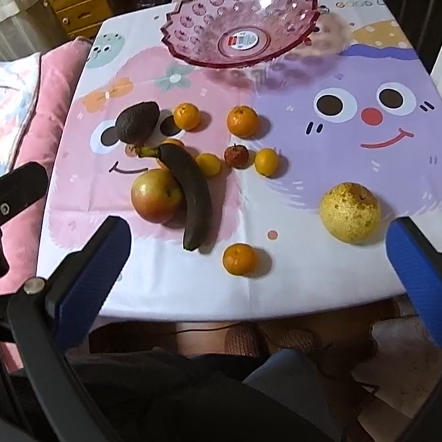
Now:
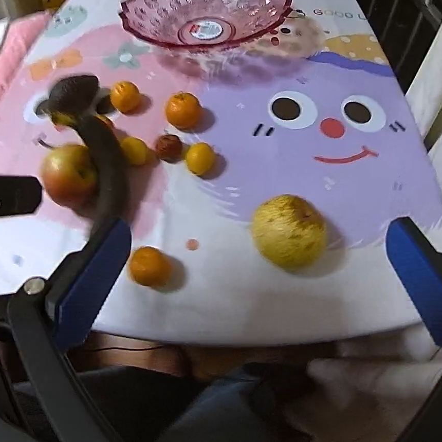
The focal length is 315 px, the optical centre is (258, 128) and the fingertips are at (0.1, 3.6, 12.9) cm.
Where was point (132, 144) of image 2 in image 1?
[205, 159]
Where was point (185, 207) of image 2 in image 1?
[261, 205]
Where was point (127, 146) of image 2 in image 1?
[202, 162]
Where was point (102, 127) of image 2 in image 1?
[179, 150]
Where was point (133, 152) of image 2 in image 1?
[208, 166]
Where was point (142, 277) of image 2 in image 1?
[236, 269]
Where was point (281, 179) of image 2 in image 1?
[336, 168]
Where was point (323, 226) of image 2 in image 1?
[377, 204]
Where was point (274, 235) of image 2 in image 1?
[340, 218]
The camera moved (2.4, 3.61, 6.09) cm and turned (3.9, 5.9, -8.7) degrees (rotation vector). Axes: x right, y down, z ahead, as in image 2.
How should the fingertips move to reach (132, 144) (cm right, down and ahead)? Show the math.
Same point in image 1: (205, 159)
Lens distortion: too large to triangulate
Depth by eye ≈ 33.5 cm
Right of the camera ≈ -14.2 cm
Down from the camera ≈ 1.8 cm
Offset = (right, down, depth) - fingertips = (-14.2, 1.8, 33.5) - (0.1, 3.6, 12.9) = (-14.3, -1.8, 20.6) cm
Would the fingertips close on that exact spot? no
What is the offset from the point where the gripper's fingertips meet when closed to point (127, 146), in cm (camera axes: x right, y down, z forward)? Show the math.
Same point in image 1: (202, 162)
Lens distortion: too large to triangulate
Depth by eye ≈ 33.1 cm
Right of the camera ≈ -14.7 cm
Down from the camera ≈ 2.0 cm
Offset = (right, down, depth) - fingertips = (-14.7, 2.0, 33.1) - (0.1, 3.6, 12.9) = (-14.8, -1.6, 20.2) cm
Would the fingertips close on that exact spot? no
